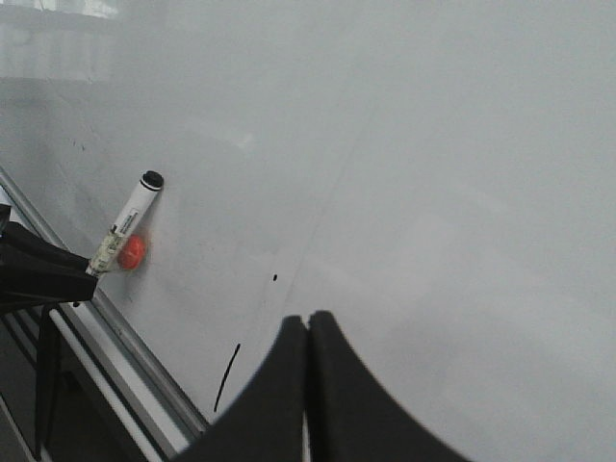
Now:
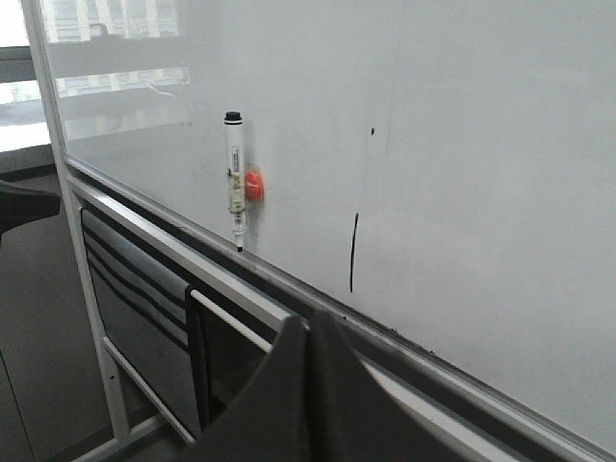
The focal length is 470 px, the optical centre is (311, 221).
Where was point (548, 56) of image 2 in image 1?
[467, 318]
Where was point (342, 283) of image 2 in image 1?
[207, 398]
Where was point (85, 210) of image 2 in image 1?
out of view
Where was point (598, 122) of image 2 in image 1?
[496, 408]
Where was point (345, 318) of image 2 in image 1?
[201, 433]
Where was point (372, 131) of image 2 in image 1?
[275, 277]
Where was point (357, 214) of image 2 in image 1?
[239, 345]
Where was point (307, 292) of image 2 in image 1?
[169, 386]
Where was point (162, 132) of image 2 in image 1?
[49, 136]
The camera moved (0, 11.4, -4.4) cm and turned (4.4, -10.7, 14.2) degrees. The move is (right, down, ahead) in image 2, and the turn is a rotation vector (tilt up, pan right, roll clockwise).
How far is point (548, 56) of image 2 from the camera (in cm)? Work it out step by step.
Same point in image 1: (467, 318)
Lens distortion: small
With the camera's turn undone = (467, 318) rotated by (-4.4, 10.7, -14.2) degrees = (602, 309)
Disparity in y = 309 - 56 = 253 px
Pixels from centre = 309 - 221 = 88 px
Depth = (focal length * move down - pixels from centre * move ahead) / disparity = (470 * 11.4 - 88 * (-4.4)) / 253 = (5358 - (-387.2)) / 253 = 5745.2 / 253 = 22.7 cm
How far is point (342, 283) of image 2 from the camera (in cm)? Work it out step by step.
Same point in image 1: (207, 398)
Lens distortion: small
With the camera's turn undone = (207, 398) rotated by (-4.4, 10.7, -14.2) degrees = (345, 447)
Disparity in y = 447 - 283 = 164 px
Pixels from centre = 447 - 221 = 226 px
Depth = (focal length * move down - pixels from centre * move ahead) / disparity = (470 * 11.4 - 226 * (-4.4)) / 164 = (5358 - (-994.4)) / 164 = 6352.4 / 164 = 38.7 cm
